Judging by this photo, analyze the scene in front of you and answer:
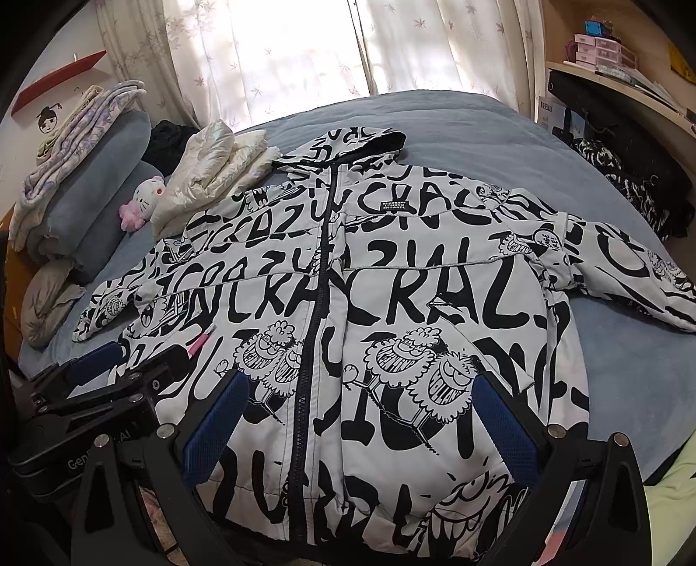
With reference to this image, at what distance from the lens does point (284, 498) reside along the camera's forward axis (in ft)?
0.388

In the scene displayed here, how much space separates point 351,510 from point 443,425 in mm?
73

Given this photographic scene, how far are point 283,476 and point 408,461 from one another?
0.245 ft

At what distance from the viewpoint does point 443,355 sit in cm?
16.8

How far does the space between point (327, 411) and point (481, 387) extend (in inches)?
3.82

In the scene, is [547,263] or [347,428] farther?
[547,263]

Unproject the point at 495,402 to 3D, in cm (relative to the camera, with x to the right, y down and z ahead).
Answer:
(5.8, 4.7, 8.7)

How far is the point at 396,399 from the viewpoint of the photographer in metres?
0.151

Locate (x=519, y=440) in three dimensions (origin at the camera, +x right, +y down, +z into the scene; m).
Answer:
(0.058, 0.052, 0.065)

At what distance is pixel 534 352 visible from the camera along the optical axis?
155 mm

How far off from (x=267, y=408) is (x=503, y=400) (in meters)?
0.144

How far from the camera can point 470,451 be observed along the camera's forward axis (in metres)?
0.117

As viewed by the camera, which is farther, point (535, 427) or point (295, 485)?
point (295, 485)

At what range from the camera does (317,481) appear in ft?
0.409

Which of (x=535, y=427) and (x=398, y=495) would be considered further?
(x=398, y=495)

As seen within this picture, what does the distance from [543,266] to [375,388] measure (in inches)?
7.38

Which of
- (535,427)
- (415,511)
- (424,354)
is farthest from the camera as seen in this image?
(424,354)

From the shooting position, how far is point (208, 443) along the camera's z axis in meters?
0.069

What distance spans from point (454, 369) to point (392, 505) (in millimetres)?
94

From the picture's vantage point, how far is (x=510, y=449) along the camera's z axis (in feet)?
0.228

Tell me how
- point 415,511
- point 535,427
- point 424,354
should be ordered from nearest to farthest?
1. point 535,427
2. point 415,511
3. point 424,354

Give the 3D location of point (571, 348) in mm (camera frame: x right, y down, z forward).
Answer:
(168, 48, 146)

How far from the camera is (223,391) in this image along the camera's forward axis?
0.296 feet
